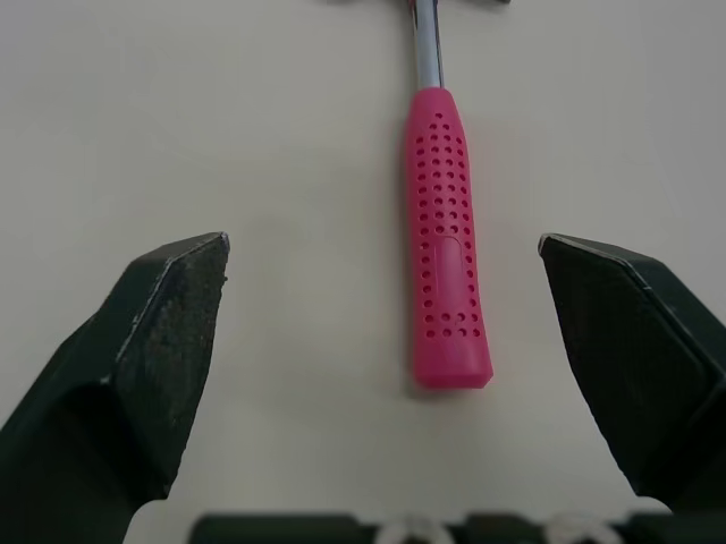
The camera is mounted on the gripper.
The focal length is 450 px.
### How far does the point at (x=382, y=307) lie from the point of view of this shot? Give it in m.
Close to 0.141m.

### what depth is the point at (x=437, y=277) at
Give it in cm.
13.4cm or so.

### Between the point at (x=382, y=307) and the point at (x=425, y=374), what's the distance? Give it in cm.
They're about 2.6cm apart.

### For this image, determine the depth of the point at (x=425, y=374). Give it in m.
About 0.127m from the camera.

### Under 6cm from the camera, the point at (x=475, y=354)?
No.

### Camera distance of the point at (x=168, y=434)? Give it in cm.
6.7cm.

